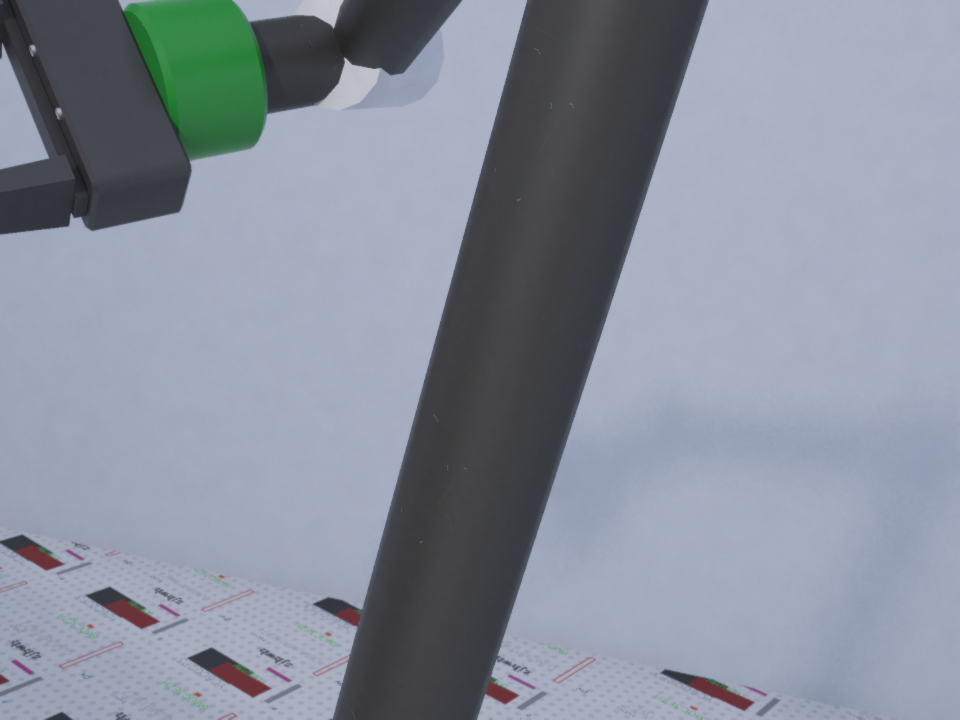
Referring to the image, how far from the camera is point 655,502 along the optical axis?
93.64 inches

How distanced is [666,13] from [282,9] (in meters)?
2.144

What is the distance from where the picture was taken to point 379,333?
7.971 feet

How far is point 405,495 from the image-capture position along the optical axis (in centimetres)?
34.8

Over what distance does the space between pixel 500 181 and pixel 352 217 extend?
2.099 metres

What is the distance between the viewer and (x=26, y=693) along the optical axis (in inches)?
84.99

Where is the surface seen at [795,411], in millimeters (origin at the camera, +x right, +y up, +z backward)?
(586, -96, -2267)

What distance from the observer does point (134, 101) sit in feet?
1.747

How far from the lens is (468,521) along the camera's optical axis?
0.338 meters

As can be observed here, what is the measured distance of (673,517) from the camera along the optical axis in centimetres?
237.7

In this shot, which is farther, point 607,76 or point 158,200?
point 158,200

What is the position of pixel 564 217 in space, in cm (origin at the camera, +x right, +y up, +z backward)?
(2.1, 3.6, -30.6)

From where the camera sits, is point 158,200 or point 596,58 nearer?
point 596,58

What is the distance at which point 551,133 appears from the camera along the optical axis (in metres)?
0.300

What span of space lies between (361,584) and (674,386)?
0.799 metres

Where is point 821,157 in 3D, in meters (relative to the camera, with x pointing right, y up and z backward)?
(0.600, 0.356, -2.143)

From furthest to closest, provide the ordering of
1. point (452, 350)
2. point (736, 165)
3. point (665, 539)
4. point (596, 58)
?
point (665, 539) → point (736, 165) → point (452, 350) → point (596, 58)

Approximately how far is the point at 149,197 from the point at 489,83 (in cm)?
178.1

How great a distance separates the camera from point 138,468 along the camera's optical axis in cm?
264.5

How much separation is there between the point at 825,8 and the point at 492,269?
194.6 centimetres

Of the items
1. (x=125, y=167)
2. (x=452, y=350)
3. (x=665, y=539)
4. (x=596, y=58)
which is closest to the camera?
(x=596, y=58)

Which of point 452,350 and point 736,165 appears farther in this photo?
point 736,165

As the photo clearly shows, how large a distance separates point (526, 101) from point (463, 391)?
7.8cm
